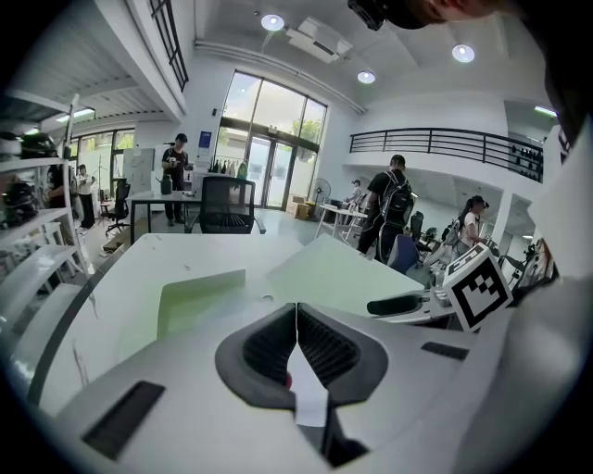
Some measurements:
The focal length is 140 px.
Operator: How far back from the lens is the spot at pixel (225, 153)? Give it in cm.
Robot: 401.7
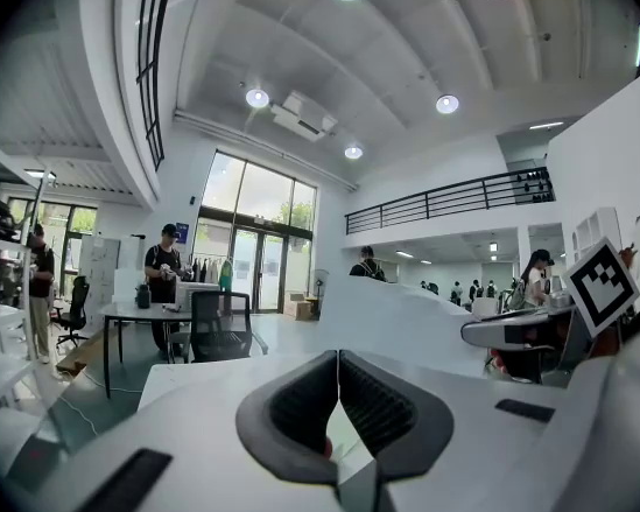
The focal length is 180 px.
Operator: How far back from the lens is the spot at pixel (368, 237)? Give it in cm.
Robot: 628.0
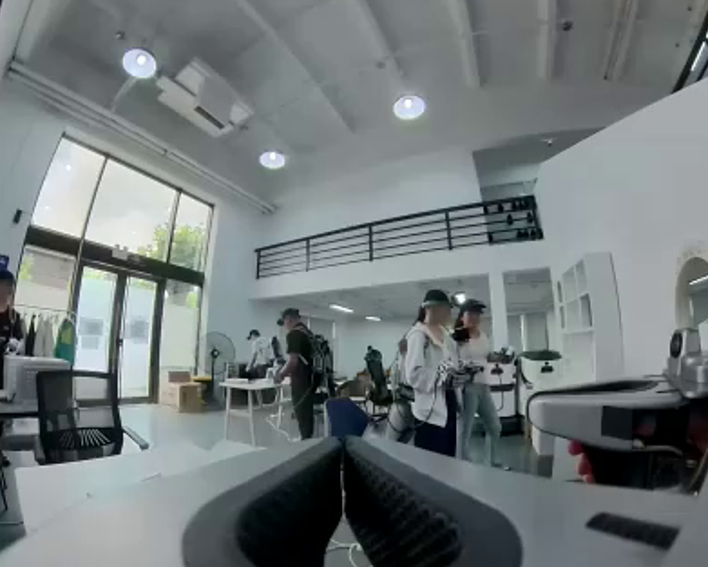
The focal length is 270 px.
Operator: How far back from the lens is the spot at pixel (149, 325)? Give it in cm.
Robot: 495.4
